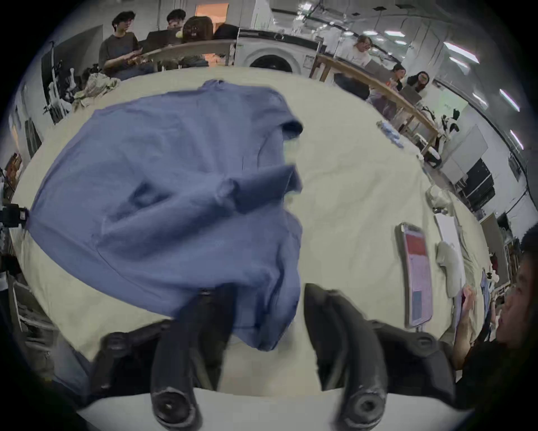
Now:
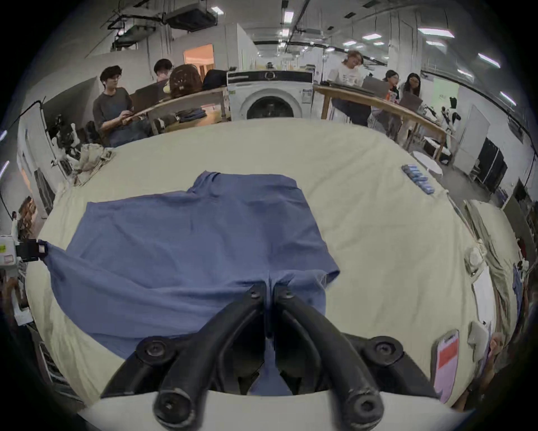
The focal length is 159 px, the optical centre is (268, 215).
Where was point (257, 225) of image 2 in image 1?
[247, 104]
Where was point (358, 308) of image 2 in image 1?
[318, 157]
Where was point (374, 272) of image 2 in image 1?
[333, 146]
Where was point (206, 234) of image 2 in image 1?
[208, 105]
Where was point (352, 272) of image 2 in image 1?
[314, 140]
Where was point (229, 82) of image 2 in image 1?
[239, 36]
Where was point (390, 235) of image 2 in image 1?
[350, 139]
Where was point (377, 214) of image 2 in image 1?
[342, 127]
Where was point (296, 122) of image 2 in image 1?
[292, 76]
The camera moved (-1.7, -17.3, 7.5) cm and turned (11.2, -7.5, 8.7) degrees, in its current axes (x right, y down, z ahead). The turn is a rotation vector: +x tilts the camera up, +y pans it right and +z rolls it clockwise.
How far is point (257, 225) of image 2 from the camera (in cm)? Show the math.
In image 1: (247, 104)
Lens distortion: too large to triangulate
Depth by eye ~ 23.3 cm
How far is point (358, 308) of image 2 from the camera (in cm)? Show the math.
In image 1: (318, 157)
Lens distortion: too large to triangulate
Depth by eye ~ 15.7 cm
